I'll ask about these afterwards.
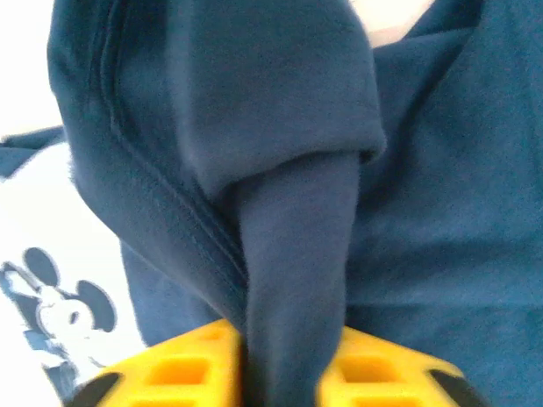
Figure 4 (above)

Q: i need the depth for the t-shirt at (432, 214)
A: 9.7 cm
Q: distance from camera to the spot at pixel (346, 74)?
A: 8.1 cm
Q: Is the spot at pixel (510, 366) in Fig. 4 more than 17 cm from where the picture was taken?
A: no
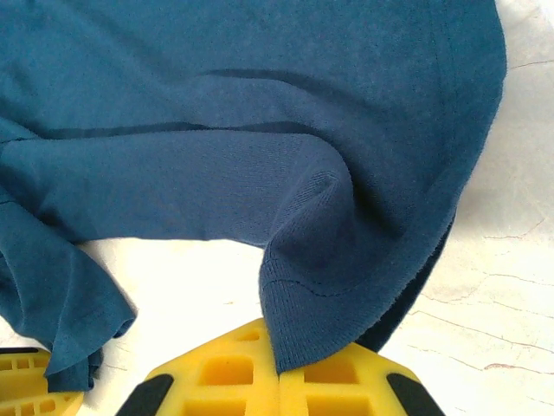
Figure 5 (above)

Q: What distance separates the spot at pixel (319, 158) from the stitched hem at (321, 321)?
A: 10.5 cm
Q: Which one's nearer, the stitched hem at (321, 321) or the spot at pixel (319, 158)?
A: the stitched hem at (321, 321)
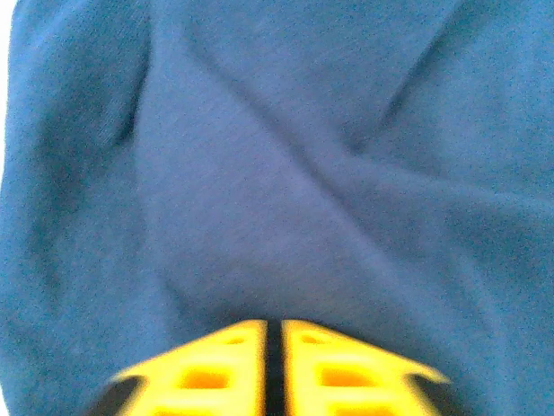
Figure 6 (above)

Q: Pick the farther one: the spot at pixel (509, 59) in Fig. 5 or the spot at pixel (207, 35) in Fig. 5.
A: the spot at pixel (207, 35) in Fig. 5
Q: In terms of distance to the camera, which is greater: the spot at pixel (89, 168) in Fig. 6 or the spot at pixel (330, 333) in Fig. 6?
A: the spot at pixel (89, 168) in Fig. 6
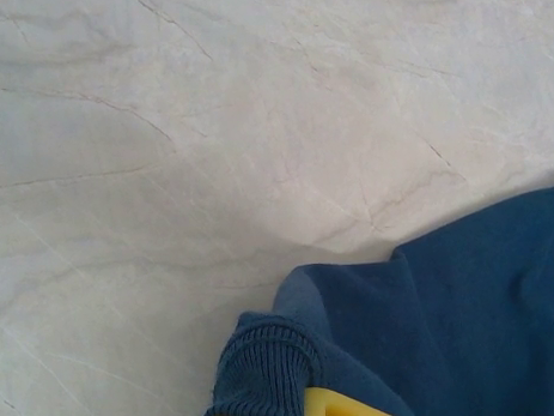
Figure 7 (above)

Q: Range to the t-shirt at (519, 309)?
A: 26.9 cm
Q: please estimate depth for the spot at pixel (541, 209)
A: 29.6 cm
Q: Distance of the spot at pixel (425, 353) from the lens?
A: 24.5 cm
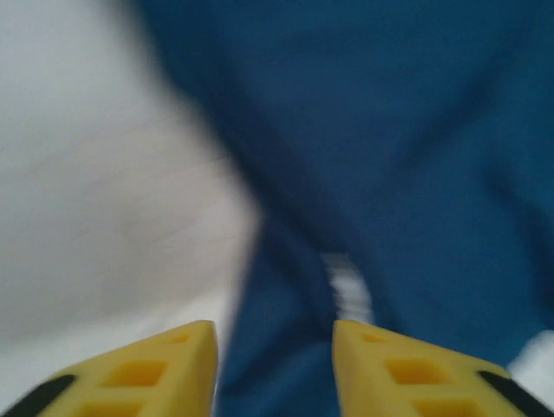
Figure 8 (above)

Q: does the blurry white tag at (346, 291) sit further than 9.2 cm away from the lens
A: yes
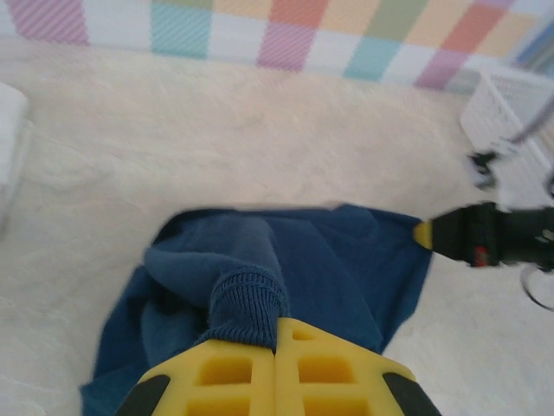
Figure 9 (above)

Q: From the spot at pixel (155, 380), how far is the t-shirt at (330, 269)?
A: 33.6 cm
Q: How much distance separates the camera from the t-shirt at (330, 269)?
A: 38.4 cm
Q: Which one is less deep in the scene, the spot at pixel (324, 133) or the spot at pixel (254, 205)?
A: the spot at pixel (254, 205)
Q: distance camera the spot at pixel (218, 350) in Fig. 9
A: 7.2 cm
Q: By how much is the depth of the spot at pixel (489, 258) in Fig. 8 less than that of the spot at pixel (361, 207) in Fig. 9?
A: 24.7 cm
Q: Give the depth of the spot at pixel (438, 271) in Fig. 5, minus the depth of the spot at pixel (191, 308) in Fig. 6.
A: 5.6 cm
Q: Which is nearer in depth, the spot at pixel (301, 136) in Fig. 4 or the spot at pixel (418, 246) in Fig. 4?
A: the spot at pixel (301, 136) in Fig. 4
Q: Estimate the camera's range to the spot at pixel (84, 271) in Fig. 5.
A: 26.3 cm
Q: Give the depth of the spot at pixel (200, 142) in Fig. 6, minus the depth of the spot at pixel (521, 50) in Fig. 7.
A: -24.0 cm
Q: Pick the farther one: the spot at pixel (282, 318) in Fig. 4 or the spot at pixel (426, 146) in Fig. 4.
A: the spot at pixel (426, 146) in Fig. 4
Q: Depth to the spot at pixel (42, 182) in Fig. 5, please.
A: 28.1 cm
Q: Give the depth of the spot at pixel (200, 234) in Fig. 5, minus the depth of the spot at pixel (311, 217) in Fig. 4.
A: 14.8 cm
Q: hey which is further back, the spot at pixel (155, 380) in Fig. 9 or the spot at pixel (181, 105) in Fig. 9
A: the spot at pixel (181, 105) in Fig. 9
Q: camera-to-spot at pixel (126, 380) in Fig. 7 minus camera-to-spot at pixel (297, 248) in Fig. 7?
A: -3.9 cm
